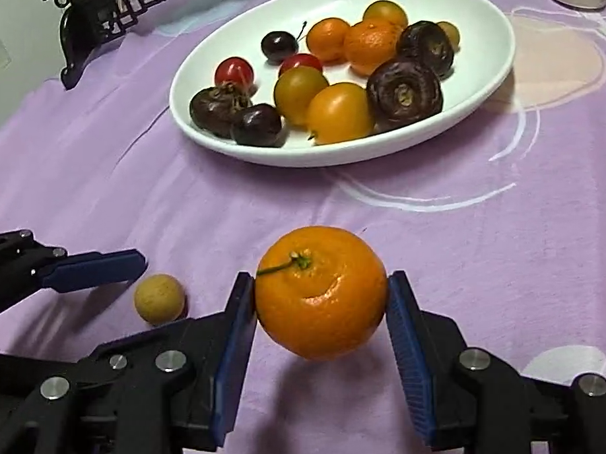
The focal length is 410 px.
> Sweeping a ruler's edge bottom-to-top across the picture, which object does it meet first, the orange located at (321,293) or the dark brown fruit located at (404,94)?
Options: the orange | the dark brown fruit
the orange
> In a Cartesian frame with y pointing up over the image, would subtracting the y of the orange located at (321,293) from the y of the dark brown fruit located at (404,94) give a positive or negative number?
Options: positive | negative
positive
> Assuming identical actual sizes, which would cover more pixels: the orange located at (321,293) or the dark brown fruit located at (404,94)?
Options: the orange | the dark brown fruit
the orange
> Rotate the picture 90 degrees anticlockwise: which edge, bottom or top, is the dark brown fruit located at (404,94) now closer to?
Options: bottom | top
top
